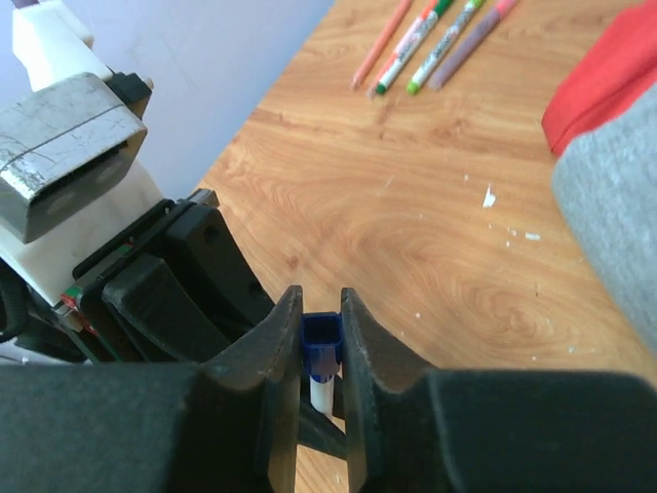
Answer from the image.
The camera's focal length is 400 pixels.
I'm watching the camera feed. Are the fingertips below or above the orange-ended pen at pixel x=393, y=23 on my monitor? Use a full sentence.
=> In the photo, the fingertips are below the orange-ended pen at pixel x=393, y=23.
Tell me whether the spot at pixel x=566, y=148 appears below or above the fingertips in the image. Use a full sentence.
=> The spot at pixel x=566, y=148 appears above the fingertips in the image.
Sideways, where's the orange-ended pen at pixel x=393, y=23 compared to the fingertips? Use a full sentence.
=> The horizontal offset in the image from the tool tip to the orange-ended pen at pixel x=393, y=23 is 8.4 centimeters right.
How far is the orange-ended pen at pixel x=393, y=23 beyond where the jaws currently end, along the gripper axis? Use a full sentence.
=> Projected onto the approach axis, the distance from the fingertips to the orange-ended pen at pixel x=393, y=23 comes to 40.6 centimeters.
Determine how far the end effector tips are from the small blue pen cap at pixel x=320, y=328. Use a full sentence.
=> The separation between the fingertips and the small blue pen cap at pixel x=320, y=328 measures 1.9 centimeters.
